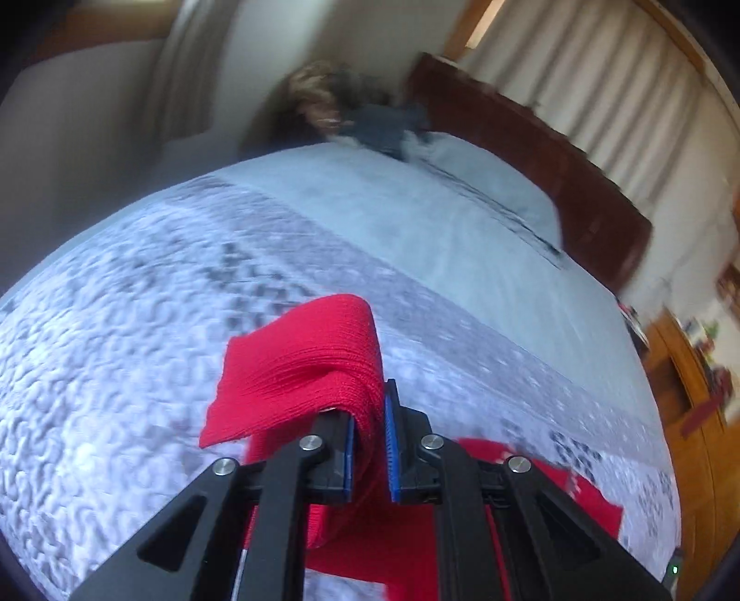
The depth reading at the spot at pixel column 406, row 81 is 115.2 cm.
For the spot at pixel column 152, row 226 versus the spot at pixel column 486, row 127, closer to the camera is the spot at pixel column 152, row 226.
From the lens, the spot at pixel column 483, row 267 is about 70.2 cm away.
